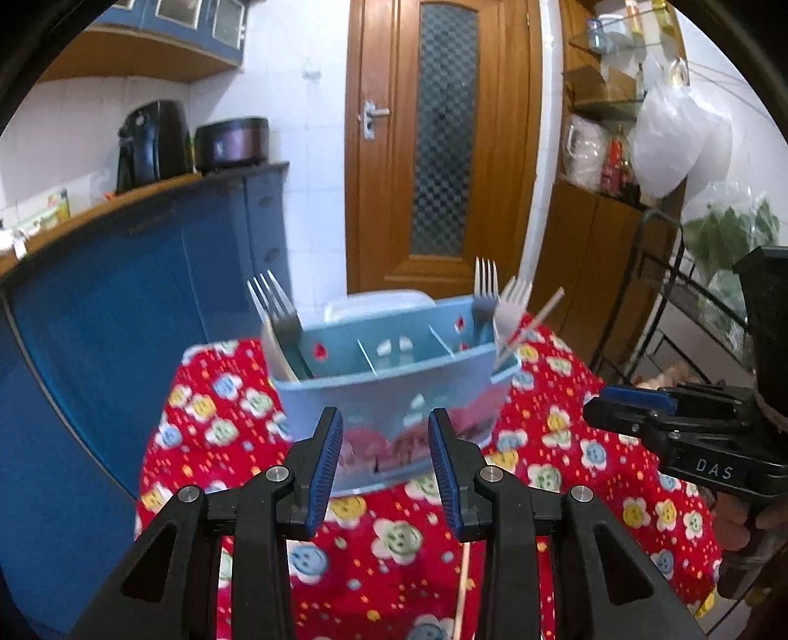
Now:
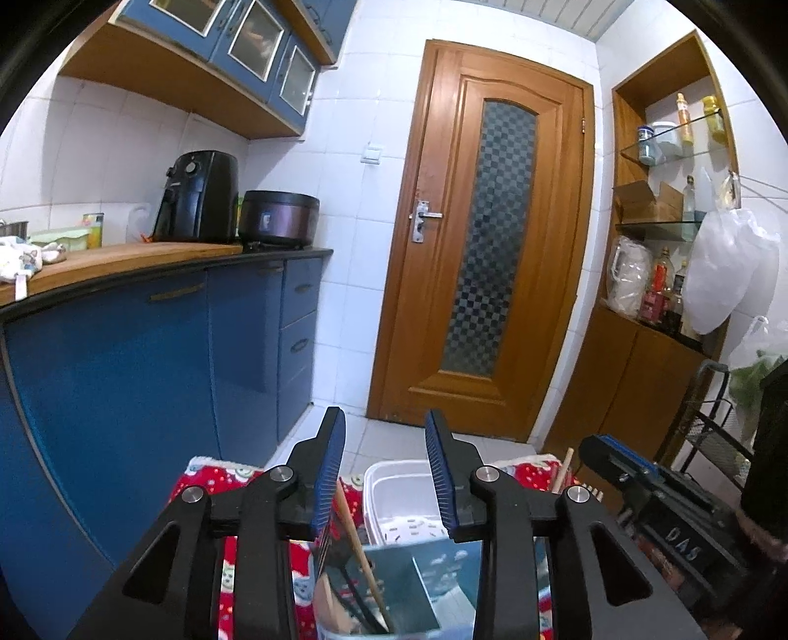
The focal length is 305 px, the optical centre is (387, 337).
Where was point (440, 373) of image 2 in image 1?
[411, 258]
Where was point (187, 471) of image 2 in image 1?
[182, 362]
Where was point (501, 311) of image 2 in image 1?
[462, 193]
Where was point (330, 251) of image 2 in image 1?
[287, 163]
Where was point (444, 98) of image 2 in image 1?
[378, 6]
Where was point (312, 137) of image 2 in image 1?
[251, 66]
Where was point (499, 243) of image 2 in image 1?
[451, 130]
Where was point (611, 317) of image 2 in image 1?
[571, 191]
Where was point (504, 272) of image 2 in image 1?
[459, 157]
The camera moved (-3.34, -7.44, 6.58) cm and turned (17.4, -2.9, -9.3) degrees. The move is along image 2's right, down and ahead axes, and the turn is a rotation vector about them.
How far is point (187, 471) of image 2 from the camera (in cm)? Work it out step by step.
In image 1: (182, 362)
Lens distortion: too large to triangulate
Depth ≈ 30.9 cm
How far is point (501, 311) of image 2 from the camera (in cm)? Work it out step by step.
In image 1: (462, 193)
Lens distortion: too large to triangulate
Depth ≈ 128.7 cm
